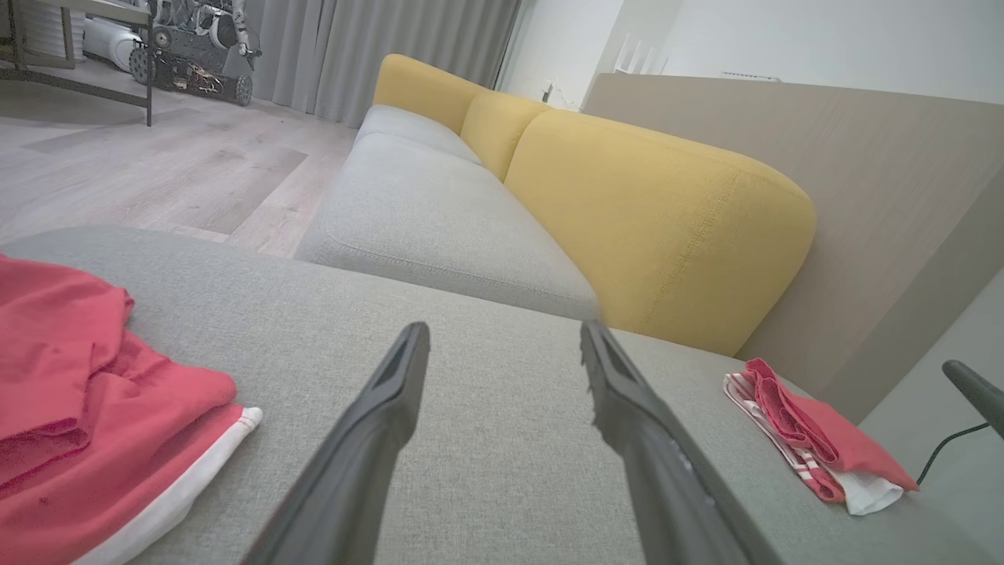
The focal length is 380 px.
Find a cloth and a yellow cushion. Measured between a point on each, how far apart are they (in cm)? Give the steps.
Cloth: pixel (810, 426), depth: about 39.5 cm
Yellow cushion: pixel (681, 224), depth: about 68.9 cm
Offset across the image: about 27.0 cm
Depth offset = 68.9 - 39.5 = 29.4 cm
Straight-line distance = sqrt(offset across the image^2 + depth offset^2) = sqrt(27.0^2 + 29.4^2) = 39.9 cm
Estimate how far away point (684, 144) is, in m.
0.79
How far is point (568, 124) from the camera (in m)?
1.23
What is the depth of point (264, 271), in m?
0.38
